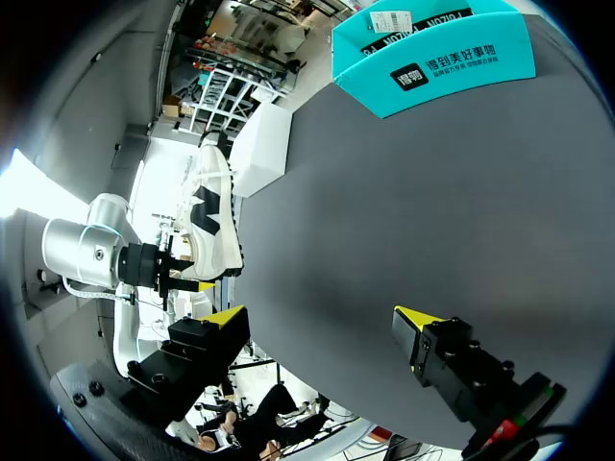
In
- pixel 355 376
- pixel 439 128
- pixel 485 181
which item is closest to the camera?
pixel 485 181

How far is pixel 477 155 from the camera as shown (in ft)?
0.771

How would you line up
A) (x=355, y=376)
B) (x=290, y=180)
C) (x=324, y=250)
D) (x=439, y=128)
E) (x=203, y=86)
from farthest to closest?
(x=203, y=86) > (x=290, y=180) > (x=324, y=250) > (x=355, y=376) > (x=439, y=128)

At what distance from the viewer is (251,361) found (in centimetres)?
232.7

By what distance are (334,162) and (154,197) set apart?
486.3 centimetres

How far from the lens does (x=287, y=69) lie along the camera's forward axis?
2648mm

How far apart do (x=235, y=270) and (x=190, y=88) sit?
4.008m

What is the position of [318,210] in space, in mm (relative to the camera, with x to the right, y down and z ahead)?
(-7, -68, 529)

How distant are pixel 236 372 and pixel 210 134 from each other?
4.869 m

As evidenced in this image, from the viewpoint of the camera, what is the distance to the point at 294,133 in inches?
27.36

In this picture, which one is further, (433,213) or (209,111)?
(209,111)

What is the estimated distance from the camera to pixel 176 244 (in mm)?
3599

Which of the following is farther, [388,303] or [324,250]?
[324,250]

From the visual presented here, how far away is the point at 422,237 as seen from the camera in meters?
0.309

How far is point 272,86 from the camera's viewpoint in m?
2.659

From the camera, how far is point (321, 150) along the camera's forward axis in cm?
55.0

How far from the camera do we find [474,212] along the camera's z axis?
242 mm

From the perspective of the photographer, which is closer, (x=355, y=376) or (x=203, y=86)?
(x=355, y=376)

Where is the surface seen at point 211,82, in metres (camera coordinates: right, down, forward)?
(-1.888, -2.669, 2.328)

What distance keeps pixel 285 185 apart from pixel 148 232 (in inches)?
178.62

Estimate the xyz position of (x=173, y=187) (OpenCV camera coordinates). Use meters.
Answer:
(-3.421, -1.129, 3.661)

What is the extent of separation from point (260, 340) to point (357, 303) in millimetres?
543

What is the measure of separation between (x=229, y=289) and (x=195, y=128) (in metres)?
4.881
